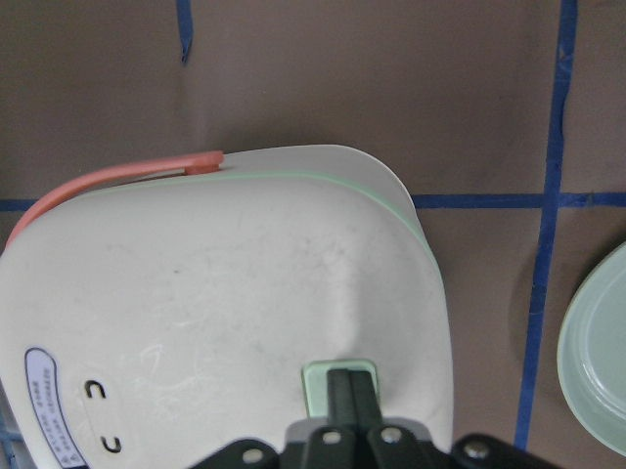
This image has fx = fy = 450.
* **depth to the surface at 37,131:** 34.1cm
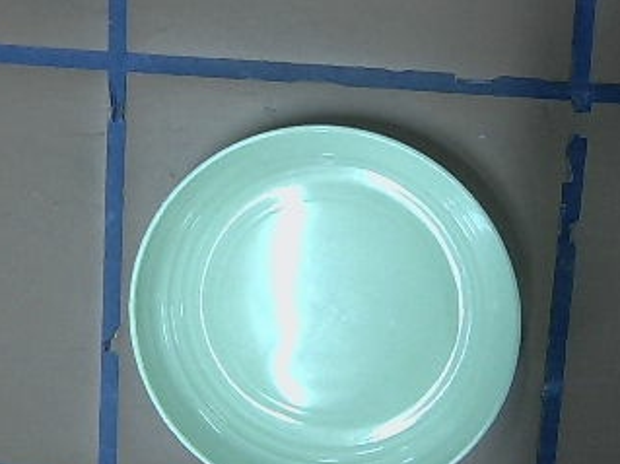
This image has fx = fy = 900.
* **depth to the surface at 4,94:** 49.2cm
